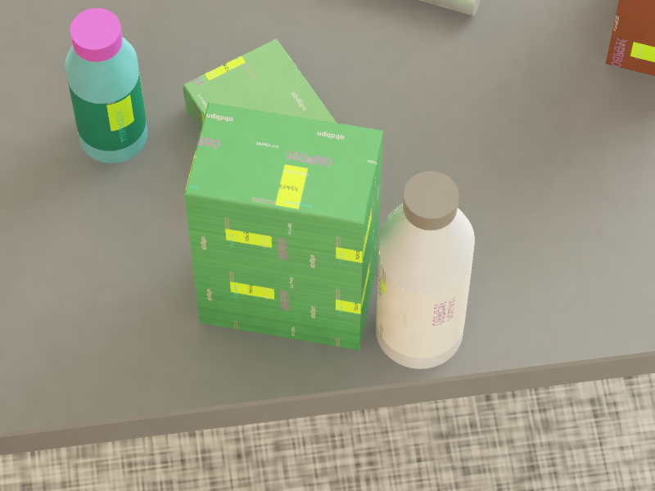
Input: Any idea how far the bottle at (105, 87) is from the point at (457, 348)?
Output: about 0.26 m
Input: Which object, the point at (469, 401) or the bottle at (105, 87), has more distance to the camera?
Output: the point at (469, 401)
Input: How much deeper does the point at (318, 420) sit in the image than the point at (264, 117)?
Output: about 0.82 m
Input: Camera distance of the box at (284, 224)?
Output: about 1.13 m
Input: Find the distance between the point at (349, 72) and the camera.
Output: about 1.35 m
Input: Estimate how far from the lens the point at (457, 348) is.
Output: about 1.25 m
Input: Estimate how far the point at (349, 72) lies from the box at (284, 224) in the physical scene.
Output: about 0.24 m
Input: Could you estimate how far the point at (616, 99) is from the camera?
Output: about 1.34 m
